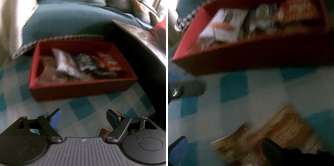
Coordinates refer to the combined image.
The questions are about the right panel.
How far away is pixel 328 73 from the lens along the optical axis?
0.184m

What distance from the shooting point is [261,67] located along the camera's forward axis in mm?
234

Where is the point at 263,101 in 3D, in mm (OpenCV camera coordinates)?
(17, 25, 206)

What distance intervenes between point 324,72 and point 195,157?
233mm

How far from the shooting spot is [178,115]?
0.267m

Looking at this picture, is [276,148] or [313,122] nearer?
[276,148]

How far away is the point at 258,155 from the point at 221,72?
16.1 centimetres

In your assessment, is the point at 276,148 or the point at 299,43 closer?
the point at 276,148

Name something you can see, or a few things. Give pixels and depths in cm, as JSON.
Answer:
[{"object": "red box", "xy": [256, 58], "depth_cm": 21.9}]

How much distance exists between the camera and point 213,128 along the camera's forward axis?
8.60 inches

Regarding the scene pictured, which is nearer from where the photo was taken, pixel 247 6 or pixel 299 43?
pixel 299 43

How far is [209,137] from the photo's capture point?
0.703 feet

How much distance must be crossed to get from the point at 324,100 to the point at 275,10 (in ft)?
0.609

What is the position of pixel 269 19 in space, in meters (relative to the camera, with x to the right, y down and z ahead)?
(0.035, -0.113, 0.250)

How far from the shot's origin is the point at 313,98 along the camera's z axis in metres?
0.178

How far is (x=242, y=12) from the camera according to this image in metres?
0.304

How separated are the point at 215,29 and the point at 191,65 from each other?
3.27 inches

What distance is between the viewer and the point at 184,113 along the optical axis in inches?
10.35
